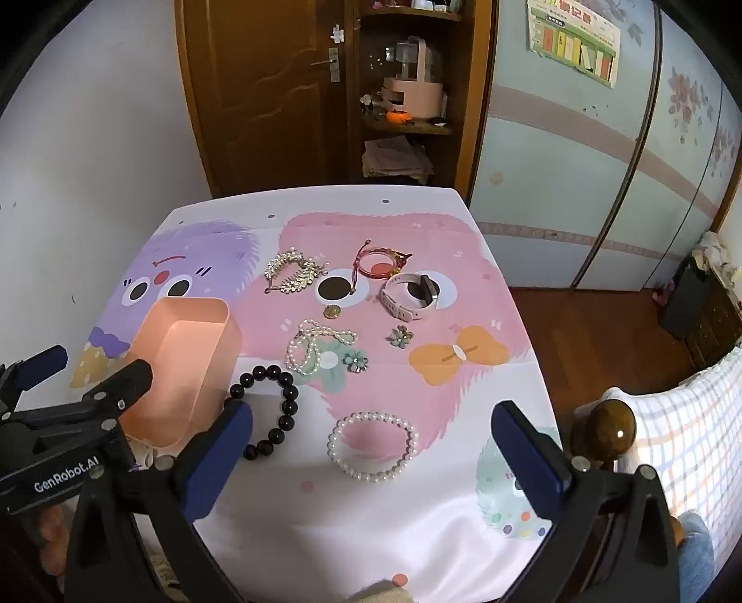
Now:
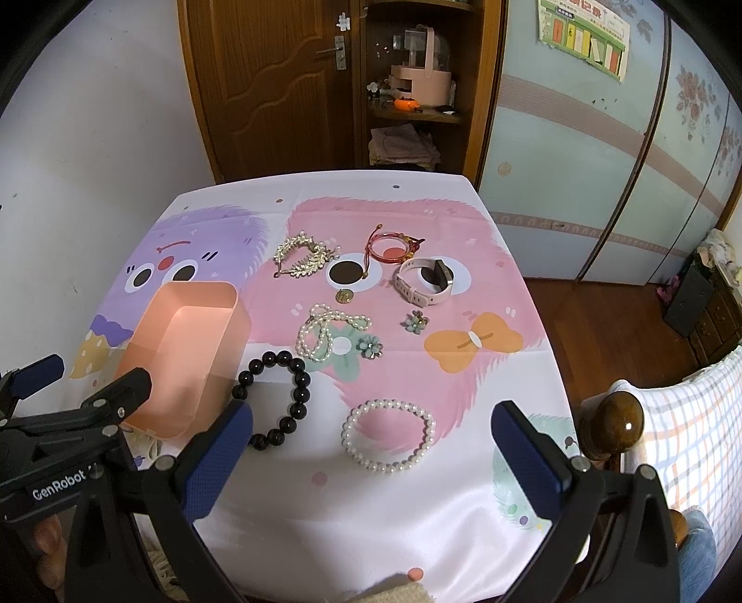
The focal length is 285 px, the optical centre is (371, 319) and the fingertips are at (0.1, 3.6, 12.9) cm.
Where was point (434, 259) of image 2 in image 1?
[420, 274]
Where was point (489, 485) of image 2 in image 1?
[472, 494]
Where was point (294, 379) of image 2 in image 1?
[282, 392]
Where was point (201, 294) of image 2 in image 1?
[194, 309]
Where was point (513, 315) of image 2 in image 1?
[499, 327]
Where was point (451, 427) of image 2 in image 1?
[434, 438]
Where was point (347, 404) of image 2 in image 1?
[333, 416]
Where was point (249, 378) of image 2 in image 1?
[240, 391]
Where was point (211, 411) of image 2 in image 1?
[205, 419]
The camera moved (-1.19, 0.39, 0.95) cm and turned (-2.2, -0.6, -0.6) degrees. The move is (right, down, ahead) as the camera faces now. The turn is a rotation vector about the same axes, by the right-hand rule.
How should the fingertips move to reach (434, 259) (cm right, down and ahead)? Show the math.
In image 1: (420, 274)
Lens distortion: too large to triangulate
Estimated depth ≈ 33.4 cm
Right of the camera ≈ 7.6 cm
Down from the camera ≈ -7.2 cm
Offset = (right, down, depth) − fingertips = (7.6, -7.2, 33.4) − (0.1, 3.6, 12.9) = (7.5, -10.8, 20.5) cm
Between the fingers? no
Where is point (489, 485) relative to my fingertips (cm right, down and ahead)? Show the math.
In image 1: (472, 494)
Lens distortion: too large to triangulate
Estimated depth ≈ 19.7 cm
Right of the camera ≈ 10.0 cm
Down from the camera ≈ 14.1 cm
Offset = (right, down, depth) − fingertips = (10.0, 14.1, 19.7) − (0.1, 3.6, 12.9) = (9.9, 10.5, 6.8) cm
Between the fingers? no
